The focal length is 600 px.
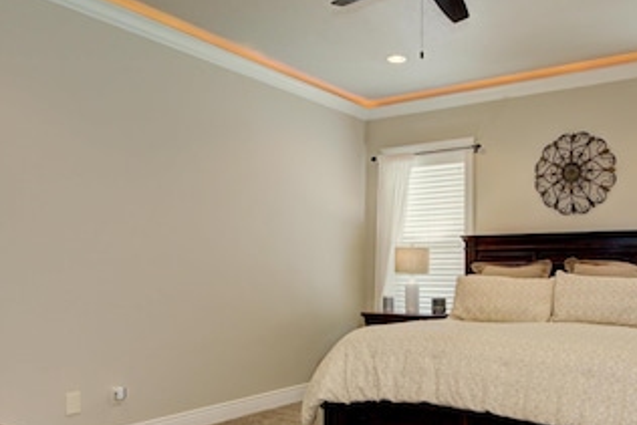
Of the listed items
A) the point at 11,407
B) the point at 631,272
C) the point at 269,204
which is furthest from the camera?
the point at 269,204

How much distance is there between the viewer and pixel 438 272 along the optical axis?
5.57 metres

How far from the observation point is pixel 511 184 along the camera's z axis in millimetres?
5164

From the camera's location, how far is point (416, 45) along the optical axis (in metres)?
4.54

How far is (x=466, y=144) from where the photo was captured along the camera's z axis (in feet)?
17.8

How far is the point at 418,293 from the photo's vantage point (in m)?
5.41

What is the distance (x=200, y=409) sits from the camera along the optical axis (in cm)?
440

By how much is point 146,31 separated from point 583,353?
3401mm

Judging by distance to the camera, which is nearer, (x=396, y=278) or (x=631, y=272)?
(x=631, y=272)

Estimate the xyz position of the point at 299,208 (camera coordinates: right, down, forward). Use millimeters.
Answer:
(-143, -15, 5413)

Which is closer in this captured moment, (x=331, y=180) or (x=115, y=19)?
(x=115, y=19)

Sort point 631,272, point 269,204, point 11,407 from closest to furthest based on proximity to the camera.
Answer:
1. point 11,407
2. point 631,272
3. point 269,204

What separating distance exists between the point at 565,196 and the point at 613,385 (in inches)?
99.7

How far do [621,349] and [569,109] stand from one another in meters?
2.71

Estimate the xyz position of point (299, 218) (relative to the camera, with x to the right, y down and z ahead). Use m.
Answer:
(-0.14, 0.07, 5.40)

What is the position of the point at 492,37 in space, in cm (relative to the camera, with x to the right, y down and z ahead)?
(126, -123, 428)

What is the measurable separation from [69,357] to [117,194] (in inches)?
41.6

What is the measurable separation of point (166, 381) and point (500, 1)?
332cm

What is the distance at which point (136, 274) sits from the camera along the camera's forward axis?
412 cm

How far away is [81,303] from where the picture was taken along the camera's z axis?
3836 mm

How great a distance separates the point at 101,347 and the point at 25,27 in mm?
1890

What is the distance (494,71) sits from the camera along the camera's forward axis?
5.04 meters

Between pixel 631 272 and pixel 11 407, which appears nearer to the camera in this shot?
pixel 11 407
